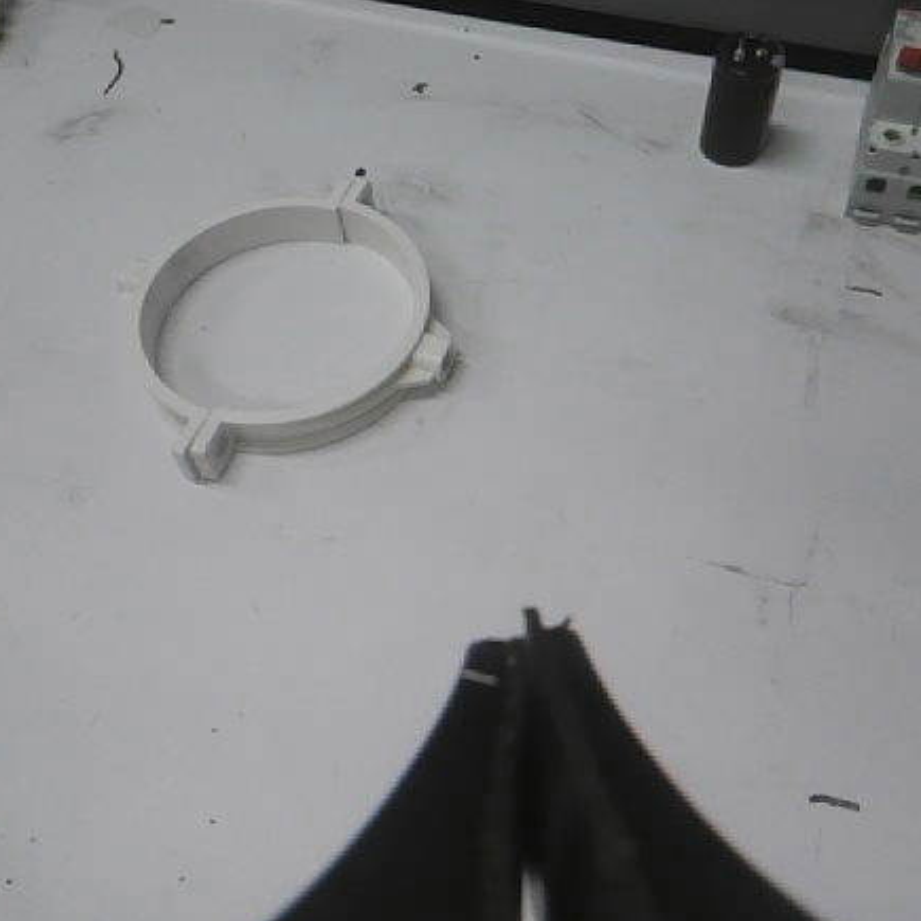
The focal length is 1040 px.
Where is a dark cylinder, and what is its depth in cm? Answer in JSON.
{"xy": [750, 62], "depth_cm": 44.6}
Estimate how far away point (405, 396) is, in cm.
41.9
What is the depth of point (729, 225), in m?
0.464
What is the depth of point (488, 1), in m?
0.551
